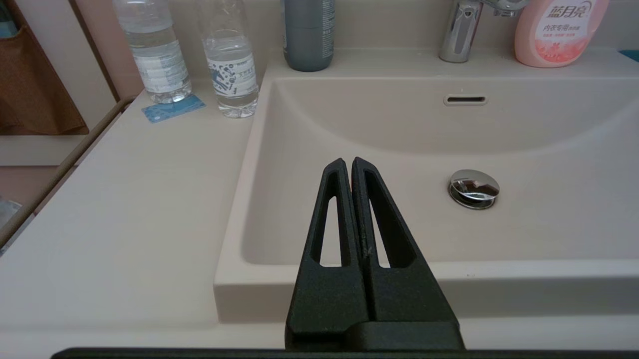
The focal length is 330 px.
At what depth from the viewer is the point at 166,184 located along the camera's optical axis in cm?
36.9

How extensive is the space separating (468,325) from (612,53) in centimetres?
56.6

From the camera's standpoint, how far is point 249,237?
0.823 ft

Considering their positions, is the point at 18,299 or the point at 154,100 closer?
the point at 18,299

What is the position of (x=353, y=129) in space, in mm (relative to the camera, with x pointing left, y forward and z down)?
(-52, 496, -84)

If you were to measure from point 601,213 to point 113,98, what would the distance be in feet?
2.592

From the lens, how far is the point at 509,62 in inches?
19.76

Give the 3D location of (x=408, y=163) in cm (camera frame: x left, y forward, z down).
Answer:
(-13.8, 50.3, -3.3)

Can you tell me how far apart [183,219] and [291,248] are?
0.375 feet

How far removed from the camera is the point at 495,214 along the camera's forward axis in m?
0.426

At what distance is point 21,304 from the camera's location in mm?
268

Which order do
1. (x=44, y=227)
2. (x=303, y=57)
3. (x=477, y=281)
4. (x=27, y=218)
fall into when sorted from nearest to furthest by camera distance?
(x=477, y=281)
(x=44, y=227)
(x=27, y=218)
(x=303, y=57)

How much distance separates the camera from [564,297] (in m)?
0.233

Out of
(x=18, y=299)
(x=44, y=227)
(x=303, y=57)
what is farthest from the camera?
(x=303, y=57)

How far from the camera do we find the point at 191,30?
1.681 ft

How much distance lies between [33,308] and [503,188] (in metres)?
0.543

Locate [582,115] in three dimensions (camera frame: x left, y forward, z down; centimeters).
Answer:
(-40.1, 48.8, -10.6)

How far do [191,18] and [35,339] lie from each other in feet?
1.503

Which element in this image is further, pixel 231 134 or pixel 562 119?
pixel 562 119

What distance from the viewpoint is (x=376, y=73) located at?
476 millimetres

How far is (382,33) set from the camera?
52.1cm

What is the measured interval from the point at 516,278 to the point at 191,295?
0.814 feet

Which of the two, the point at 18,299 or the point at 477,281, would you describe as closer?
the point at 477,281
